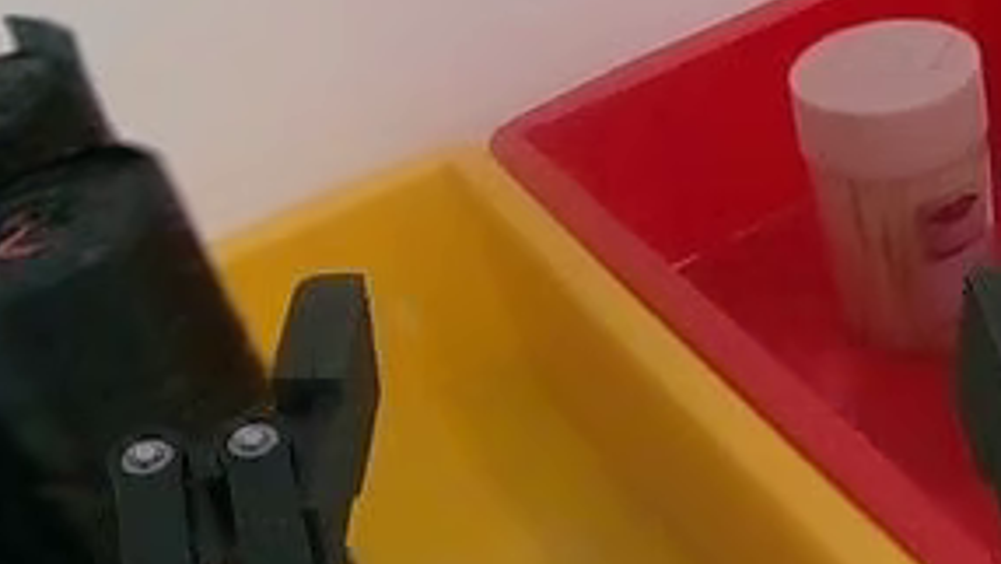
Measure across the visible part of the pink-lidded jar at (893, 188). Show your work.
Real span ≈ 9.3 cm
Edge pixels: (883, 23), (903, 348)
Span in the image = sqrt((903 - 883)^2 + (348 - 23)^2) = 326 px
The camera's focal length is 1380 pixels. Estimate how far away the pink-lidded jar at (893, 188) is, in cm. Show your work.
Depth = focal length * real span / span in the image = 1380 * 9.3 / 326 = 39.4 cm
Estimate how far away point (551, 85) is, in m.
0.477
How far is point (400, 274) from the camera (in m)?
0.417
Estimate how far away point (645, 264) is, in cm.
35.3
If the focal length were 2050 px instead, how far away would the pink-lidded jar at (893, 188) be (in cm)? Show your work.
Depth = focal length * real span / span in the image = 2050 * 9.3 / 326 = 58.5 cm
